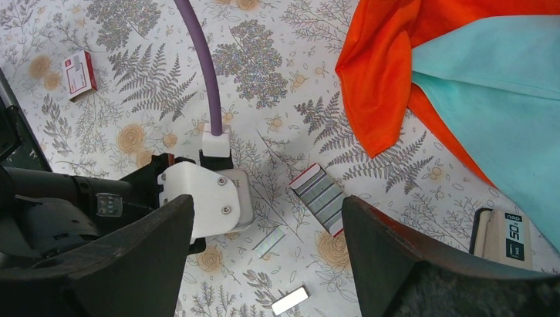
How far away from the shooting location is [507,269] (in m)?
0.07

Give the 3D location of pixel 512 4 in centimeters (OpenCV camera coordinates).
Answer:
(22.2, -14.7, 32.3)

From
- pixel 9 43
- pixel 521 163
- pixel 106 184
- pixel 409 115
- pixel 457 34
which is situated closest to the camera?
pixel 106 184

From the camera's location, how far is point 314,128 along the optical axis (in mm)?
380

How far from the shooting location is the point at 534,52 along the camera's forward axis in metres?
0.30

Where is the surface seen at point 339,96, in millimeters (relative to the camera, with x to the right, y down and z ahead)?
(67, -70, 385)

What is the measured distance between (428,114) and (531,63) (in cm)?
9.4

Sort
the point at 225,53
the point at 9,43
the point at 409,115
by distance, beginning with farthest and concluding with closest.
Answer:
the point at 9,43 > the point at 225,53 > the point at 409,115

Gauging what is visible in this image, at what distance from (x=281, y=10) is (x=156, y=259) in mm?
400

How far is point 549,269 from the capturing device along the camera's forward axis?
30.1cm

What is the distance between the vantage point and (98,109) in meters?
0.45

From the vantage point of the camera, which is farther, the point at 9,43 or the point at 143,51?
the point at 9,43

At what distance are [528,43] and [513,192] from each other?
0.13 meters

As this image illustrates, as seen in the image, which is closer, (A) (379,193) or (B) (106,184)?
(B) (106,184)

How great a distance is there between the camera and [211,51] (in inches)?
17.11

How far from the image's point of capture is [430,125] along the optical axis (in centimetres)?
35.4

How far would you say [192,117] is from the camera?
41.4cm

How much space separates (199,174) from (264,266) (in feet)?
0.56

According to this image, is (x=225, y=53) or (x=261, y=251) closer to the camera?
(x=261, y=251)

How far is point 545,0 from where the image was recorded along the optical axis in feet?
1.04

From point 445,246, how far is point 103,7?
1.874 ft

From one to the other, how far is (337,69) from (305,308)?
260 mm

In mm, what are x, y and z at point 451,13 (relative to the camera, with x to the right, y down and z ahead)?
(170, -144, 335)
